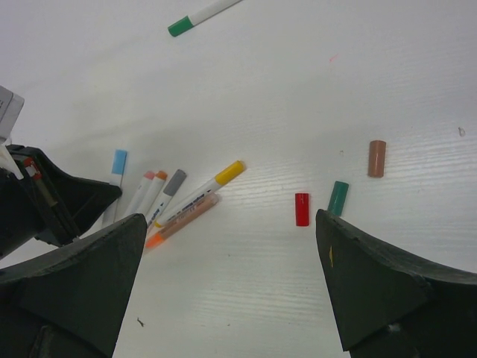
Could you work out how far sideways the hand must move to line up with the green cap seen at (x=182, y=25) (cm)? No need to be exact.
My estimate is 6 centimetres to the left.

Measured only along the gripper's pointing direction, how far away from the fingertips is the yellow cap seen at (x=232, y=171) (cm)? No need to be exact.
12 centimetres in the pointing direction.

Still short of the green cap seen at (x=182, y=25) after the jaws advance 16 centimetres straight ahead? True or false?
True.

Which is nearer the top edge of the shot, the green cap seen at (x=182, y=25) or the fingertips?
The green cap seen at (x=182, y=25) is nearer the top of the shot than the fingertips.

